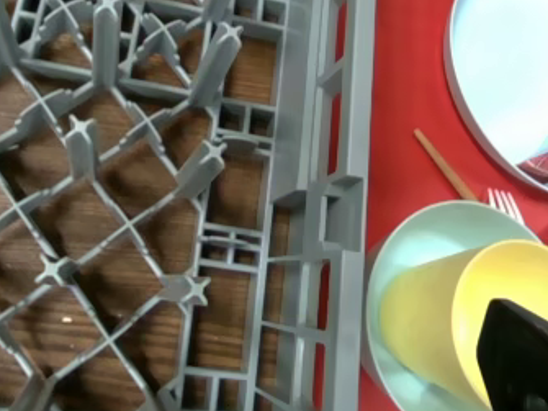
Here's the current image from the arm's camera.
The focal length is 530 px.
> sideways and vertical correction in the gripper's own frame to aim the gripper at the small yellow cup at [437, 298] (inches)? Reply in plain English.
The alignment correction needed for the small yellow cup at [437, 298] in the gripper's frame is 3.7 in to the right and 3.7 in down.
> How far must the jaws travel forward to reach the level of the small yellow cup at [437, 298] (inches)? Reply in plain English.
The small yellow cup at [437, 298] is 4.2 in ahead.
